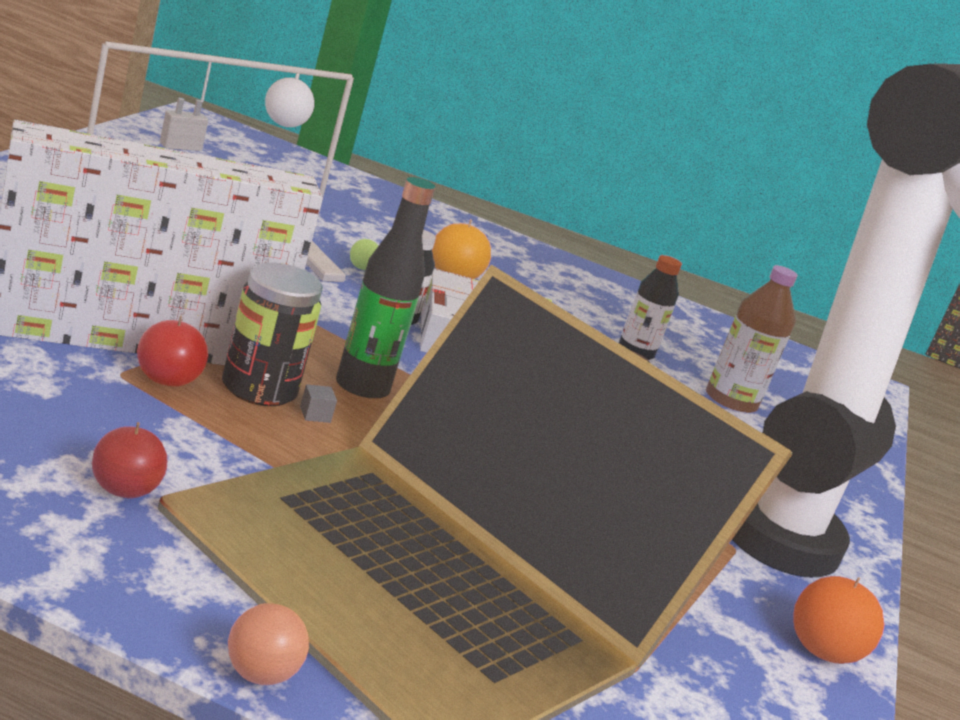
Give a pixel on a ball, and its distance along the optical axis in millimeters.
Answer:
(289, 102), 1537 millimeters

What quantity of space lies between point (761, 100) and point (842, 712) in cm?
312.8

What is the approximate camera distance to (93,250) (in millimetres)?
1260

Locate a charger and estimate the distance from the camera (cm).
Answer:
(184, 128), 150.0 cm

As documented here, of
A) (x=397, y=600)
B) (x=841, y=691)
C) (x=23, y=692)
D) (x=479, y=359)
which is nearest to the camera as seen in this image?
(x=397, y=600)

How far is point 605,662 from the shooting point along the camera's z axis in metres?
1.068

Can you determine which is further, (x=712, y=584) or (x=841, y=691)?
(x=712, y=584)

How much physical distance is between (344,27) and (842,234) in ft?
6.368

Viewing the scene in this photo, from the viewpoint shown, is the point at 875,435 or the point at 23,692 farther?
the point at 23,692

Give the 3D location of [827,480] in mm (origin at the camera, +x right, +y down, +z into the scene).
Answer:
(331, 115, 1263)

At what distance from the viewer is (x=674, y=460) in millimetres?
1127

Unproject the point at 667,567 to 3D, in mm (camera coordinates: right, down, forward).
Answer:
(155, 171, 1096)

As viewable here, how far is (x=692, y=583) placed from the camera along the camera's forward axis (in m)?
1.084

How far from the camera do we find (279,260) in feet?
4.314

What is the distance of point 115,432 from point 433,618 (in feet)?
0.987

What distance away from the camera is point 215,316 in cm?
132.6

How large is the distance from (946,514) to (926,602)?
0.477 m

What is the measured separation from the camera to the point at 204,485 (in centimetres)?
112.7

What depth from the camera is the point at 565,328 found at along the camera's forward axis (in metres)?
1.216
